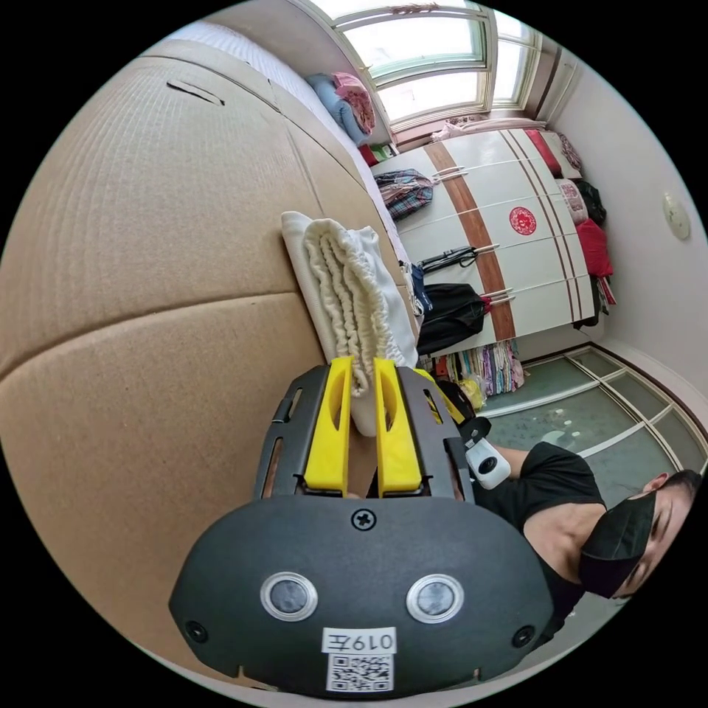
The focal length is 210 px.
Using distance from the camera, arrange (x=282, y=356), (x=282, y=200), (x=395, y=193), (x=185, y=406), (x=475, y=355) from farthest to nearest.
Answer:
(x=475, y=355)
(x=395, y=193)
(x=282, y=200)
(x=282, y=356)
(x=185, y=406)

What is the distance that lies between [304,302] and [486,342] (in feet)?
9.750

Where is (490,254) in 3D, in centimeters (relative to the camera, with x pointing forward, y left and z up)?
(222.0, -177.2, 140.2)

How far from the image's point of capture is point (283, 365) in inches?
8.33

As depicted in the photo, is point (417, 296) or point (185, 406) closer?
point (185, 406)

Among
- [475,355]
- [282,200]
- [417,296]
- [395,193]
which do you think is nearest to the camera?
[282,200]

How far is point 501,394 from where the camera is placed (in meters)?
2.754

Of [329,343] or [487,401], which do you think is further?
[487,401]

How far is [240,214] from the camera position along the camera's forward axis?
186mm

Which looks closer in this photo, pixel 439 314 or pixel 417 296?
pixel 417 296

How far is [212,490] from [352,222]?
2.335 ft

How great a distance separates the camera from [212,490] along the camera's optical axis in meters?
0.108

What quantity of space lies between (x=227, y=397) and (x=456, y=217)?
318.7cm

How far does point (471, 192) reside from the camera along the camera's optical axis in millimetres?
2019

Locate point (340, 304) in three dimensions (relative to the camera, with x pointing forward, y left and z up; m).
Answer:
(0.271, 0.022, 0.073)

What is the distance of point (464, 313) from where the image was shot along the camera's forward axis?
2.433m

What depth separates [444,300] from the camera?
97.58 inches

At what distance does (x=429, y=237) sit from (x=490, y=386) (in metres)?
2.339

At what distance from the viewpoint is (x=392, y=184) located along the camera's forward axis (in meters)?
2.149

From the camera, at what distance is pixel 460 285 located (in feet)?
7.908

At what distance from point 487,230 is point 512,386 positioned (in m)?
2.288

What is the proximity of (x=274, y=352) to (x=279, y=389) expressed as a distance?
0.037m

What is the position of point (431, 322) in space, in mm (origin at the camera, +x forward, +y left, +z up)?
(2575, -975, 482)
